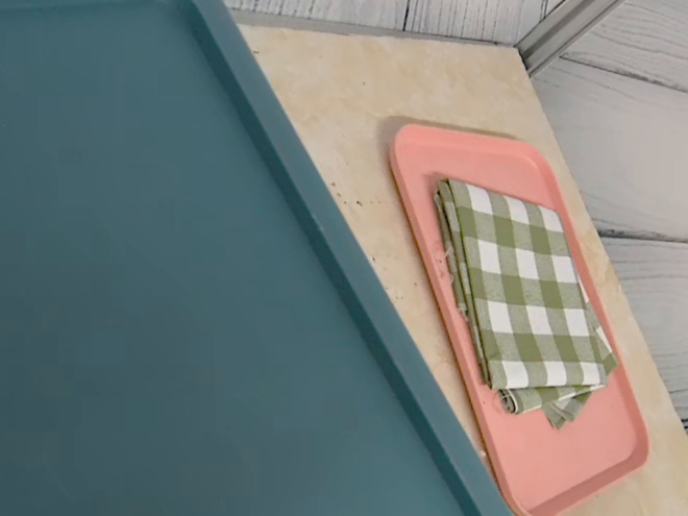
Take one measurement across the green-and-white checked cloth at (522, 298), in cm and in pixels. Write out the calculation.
Actual span ≈ 19.4 cm
Endpoints: (478, 187), (570, 419)
Apparent span = √((570 − 478)² + (419 − 187)²) = 250 px
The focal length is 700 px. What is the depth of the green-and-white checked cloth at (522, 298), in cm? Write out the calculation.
Distance from the camera = focal length × actual span / apparent span = 700 × 19.4 / 250 = 54.3 cm
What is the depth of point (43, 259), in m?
0.119
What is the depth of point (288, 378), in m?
0.142
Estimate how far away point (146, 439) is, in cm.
11.9
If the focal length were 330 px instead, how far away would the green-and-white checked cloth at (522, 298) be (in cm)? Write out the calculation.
Distance from the camera = focal length × actual span / apparent span = 330 × 19.4 / 250 = 25.6 cm
